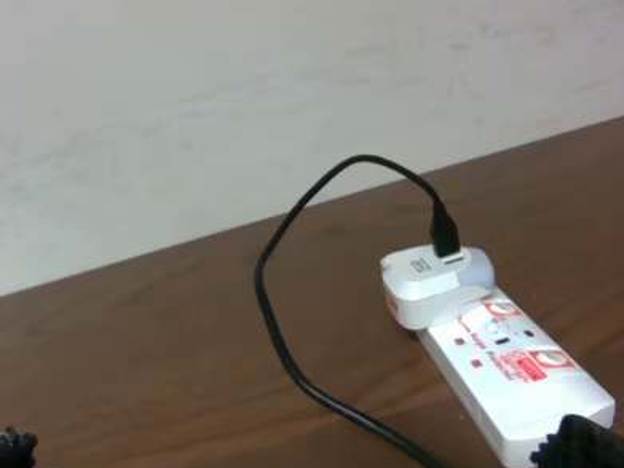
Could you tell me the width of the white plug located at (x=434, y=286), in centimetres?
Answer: Maybe 7.0 centimetres.
